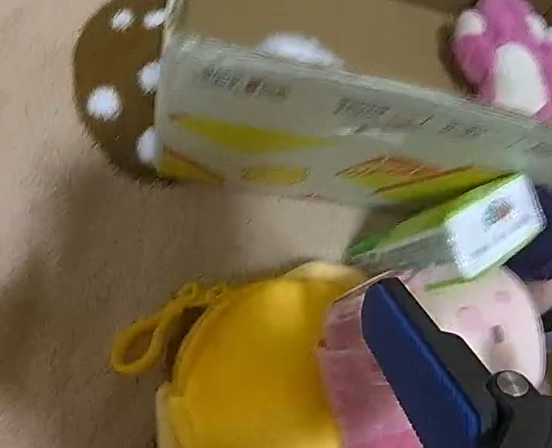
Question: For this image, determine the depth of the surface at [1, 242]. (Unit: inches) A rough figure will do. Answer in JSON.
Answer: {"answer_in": 7}

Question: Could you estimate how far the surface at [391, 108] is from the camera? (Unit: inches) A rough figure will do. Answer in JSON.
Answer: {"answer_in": 5}

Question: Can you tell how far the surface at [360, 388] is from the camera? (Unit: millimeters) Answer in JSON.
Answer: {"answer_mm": 156}

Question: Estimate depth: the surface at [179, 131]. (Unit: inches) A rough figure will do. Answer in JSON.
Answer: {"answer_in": 6}

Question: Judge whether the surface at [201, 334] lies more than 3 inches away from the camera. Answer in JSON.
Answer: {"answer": true}

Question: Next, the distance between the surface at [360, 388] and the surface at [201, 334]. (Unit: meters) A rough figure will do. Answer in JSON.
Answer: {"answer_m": 0.06}

